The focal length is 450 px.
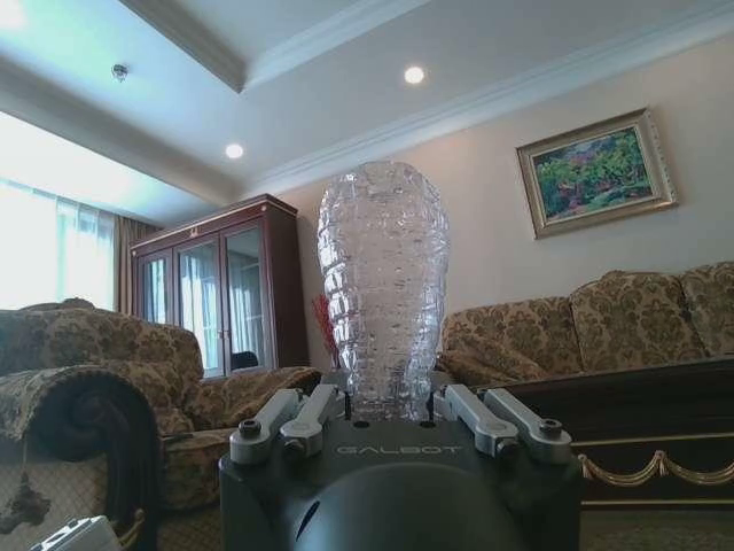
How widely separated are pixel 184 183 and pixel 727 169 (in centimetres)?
368.4

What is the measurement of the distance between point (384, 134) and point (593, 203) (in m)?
1.60

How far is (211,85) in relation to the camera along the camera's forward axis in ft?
9.30

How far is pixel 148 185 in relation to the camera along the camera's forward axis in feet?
11.56

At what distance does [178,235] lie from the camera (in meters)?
3.75

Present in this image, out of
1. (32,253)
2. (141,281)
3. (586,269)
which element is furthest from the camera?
(141,281)

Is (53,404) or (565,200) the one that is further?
(565,200)

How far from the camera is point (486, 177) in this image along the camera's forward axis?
3.09m

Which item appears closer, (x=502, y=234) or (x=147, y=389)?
(x=147, y=389)

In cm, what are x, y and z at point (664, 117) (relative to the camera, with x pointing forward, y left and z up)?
(265.2, -182.2, 96.4)

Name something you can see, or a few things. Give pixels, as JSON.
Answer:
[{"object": "crumpled clear plastic bottle", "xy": [381, 288]}]

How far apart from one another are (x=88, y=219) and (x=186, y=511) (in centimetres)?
350.4

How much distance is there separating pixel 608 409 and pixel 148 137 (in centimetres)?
345.6

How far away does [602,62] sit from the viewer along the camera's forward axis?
9.419ft

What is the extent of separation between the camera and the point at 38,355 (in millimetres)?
1510

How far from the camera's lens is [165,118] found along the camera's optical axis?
3.11 metres

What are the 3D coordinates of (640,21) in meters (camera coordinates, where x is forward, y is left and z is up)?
(2.710, -1.714, 1.574)

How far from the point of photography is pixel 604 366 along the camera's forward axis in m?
2.22
